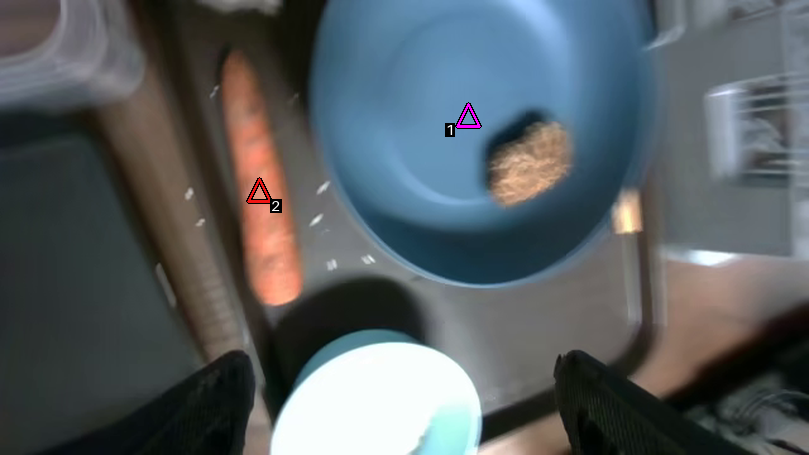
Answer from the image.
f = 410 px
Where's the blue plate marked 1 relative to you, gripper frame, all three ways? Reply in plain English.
3.9 centimeters to the right, 2.1 centimeters up and 19.7 centimeters forward from the fingertips.

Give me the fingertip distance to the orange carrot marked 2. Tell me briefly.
Around 15.1 centimeters to the orange carrot marked 2.

